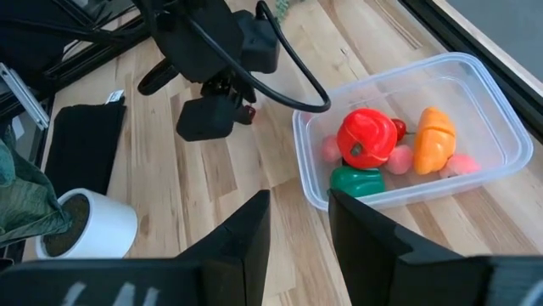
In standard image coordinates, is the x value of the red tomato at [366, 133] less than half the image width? no
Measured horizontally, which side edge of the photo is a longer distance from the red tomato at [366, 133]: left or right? left
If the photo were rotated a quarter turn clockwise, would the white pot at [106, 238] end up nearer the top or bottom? top
